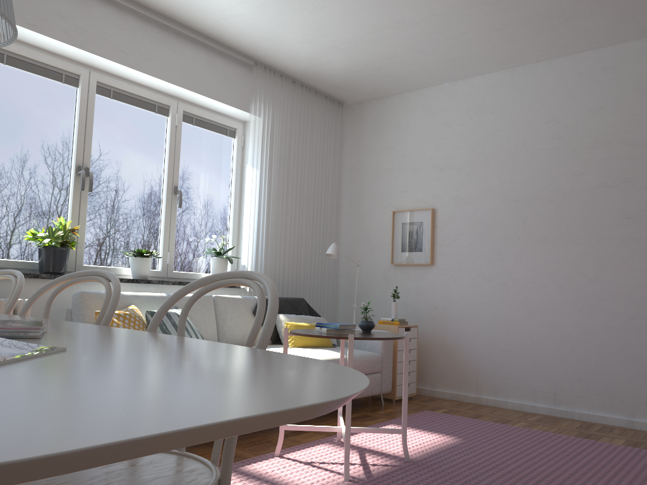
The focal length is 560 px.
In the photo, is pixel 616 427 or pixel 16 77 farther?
pixel 616 427

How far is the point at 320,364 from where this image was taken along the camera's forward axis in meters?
0.78

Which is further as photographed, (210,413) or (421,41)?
(421,41)

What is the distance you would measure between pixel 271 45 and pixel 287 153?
0.99 metres

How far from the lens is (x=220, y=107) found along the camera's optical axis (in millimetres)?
4814

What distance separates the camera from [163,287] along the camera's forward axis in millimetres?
4215

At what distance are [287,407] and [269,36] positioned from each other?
440cm

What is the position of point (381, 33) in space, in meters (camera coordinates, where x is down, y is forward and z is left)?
(-1.69, 4.33, -0.45)

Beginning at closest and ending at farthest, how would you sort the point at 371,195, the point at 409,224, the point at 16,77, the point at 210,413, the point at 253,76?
the point at 210,413 < the point at 16,77 < the point at 253,76 < the point at 409,224 < the point at 371,195

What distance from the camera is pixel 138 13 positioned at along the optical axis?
4.09 meters

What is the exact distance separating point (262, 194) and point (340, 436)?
2358 mm

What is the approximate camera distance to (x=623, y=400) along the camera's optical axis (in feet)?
13.5

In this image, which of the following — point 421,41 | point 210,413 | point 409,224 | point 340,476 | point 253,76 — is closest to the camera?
point 210,413

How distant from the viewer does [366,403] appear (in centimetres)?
459

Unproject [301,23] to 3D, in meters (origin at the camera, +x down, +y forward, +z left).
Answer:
(-1.72, 4.21, 0.17)

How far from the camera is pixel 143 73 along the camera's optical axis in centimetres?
412

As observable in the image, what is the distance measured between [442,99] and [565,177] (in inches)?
55.4

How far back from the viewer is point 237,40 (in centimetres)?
454

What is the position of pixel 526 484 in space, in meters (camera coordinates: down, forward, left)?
(1.11, 2.68, -0.97)

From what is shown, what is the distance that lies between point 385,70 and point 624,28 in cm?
189

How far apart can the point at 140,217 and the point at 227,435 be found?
13.7 feet

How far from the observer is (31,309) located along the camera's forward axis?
325 cm

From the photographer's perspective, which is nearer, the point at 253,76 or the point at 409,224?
the point at 253,76
